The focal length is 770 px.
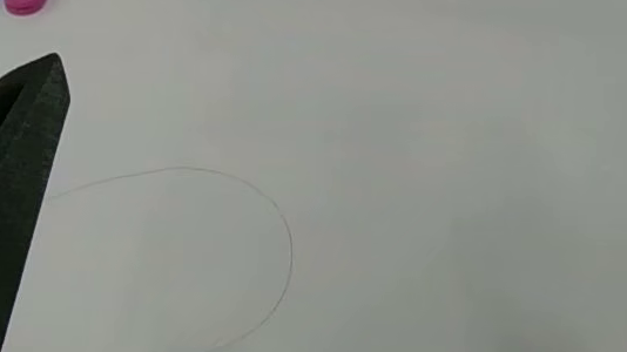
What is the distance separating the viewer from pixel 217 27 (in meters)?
0.347

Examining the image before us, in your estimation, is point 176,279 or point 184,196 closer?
point 176,279

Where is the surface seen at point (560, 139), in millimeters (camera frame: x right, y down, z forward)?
(101, -16, 316)

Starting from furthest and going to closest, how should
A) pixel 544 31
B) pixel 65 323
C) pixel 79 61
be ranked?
pixel 544 31 > pixel 79 61 > pixel 65 323

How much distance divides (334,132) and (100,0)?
0.443 ft

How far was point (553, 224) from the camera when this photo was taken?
286 mm

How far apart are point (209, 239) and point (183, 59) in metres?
0.098

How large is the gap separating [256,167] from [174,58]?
73 mm

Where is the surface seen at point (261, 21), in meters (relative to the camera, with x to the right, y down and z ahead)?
(-0.025, -0.072, 0.352)

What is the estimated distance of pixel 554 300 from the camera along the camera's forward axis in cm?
26.3

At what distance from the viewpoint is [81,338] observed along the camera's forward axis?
24.2 cm

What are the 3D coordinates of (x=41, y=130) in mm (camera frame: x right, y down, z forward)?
(-41, -7, 114)

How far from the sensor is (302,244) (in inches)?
10.67

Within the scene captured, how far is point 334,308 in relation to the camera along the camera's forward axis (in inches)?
10.07

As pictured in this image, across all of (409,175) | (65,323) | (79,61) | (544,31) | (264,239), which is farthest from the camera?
(544,31)

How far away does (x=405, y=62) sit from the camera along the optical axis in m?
0.341

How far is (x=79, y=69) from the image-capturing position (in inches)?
12.69

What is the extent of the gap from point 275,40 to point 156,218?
110mm

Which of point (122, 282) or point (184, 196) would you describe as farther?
point (184, 196)

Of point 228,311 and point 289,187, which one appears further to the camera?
point 289,187

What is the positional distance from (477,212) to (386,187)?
35 millimetres

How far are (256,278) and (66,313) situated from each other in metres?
0.062

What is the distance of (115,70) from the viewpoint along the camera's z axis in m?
0.323
